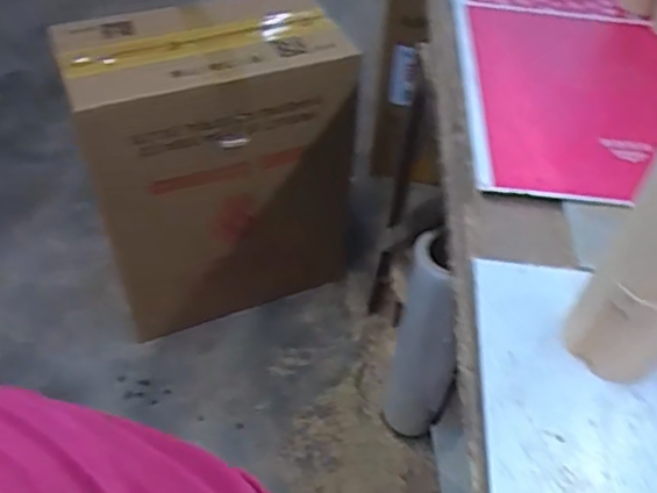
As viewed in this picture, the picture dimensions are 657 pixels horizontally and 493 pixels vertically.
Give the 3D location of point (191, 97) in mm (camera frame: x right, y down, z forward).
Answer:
(-214, -233, 1017)

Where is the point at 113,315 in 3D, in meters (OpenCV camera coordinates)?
(-0.470, 0.151, 1.434)

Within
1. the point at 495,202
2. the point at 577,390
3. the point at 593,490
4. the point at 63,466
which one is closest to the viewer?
the point at 63,466

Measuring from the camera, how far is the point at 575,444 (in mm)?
497

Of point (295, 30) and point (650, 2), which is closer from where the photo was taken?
point (650, 2)

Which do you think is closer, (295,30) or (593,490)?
(593,490)

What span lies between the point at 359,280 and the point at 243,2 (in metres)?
0.64

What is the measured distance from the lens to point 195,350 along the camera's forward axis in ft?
4.48

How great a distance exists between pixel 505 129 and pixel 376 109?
863mm

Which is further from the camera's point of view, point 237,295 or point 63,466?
point 237,295

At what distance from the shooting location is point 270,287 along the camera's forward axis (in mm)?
1427

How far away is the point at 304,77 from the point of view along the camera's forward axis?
108.9 cm

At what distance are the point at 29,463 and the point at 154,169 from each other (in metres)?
0.92

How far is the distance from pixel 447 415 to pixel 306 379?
0.31m

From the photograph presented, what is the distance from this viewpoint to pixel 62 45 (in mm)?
1052

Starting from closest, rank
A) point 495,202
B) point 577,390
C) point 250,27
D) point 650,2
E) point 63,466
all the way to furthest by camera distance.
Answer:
point 63,466, point 577,390, point 495,202, point 650,2, point 250,27

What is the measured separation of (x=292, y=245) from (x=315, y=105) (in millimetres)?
387

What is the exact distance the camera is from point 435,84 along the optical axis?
92.2cm

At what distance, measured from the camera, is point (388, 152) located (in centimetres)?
169.0

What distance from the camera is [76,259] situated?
57.66 inches

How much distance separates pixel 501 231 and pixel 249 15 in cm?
65.7

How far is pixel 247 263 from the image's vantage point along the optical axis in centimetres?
131.3

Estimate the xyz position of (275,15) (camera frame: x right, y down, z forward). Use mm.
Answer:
(-91, -394, 1108)
